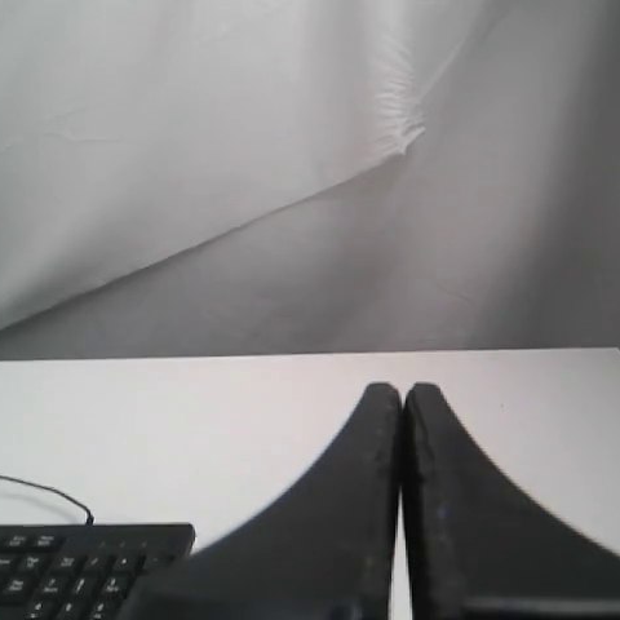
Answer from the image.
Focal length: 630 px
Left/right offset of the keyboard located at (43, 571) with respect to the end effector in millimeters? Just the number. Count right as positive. -227
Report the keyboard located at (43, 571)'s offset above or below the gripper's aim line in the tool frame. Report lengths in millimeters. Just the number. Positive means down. 247
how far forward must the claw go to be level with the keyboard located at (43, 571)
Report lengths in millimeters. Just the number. 227
